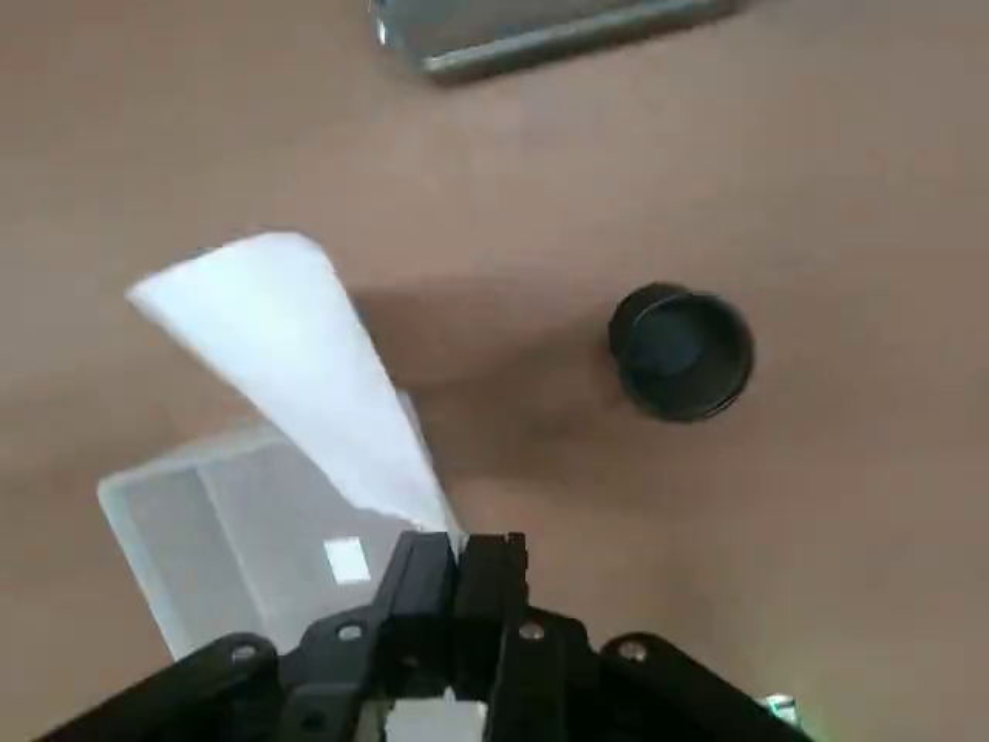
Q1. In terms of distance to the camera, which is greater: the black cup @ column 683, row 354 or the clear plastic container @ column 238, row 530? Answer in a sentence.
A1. Given the black cup @ column 683, row 354 and the clear plastic container @ column 238, row 530, the farther one from the lens is the clear plastic container.

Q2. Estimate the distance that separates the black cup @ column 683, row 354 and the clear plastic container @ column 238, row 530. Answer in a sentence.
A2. The actual distance between the black cup @ column 683, row 354 and the clear plastic container @ column 238, row 530 is close to 0.441 metres.

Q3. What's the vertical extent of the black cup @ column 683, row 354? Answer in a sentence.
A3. The black cup @ column 683, row 354 rises 0.097 metres from the table.

